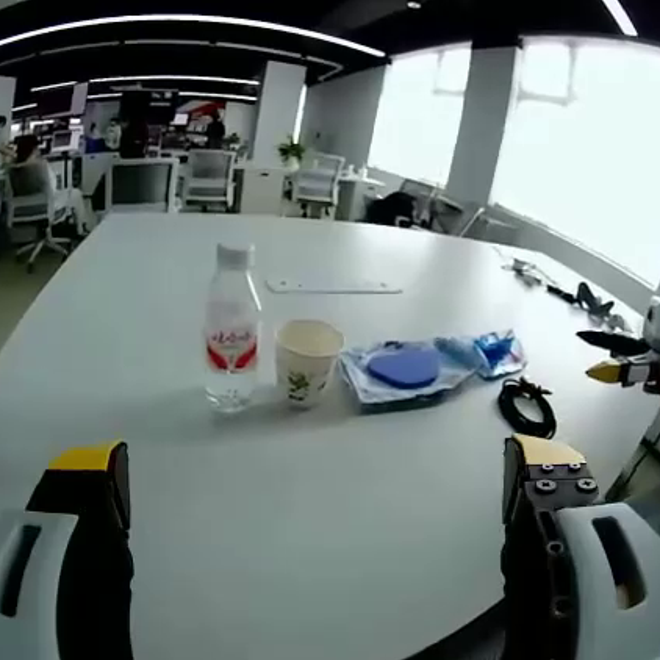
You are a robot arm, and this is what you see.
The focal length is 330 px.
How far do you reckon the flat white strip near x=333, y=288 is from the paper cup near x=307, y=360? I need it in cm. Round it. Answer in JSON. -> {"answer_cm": 36}
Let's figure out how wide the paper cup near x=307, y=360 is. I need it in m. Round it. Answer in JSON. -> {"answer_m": 0.06}
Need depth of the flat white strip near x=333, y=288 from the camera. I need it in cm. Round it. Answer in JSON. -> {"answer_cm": 67}
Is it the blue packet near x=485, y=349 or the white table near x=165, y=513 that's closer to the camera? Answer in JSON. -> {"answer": "white table"}
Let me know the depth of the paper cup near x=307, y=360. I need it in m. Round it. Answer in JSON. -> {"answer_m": 0.32}
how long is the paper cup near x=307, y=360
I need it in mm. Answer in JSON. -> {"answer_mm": 93}
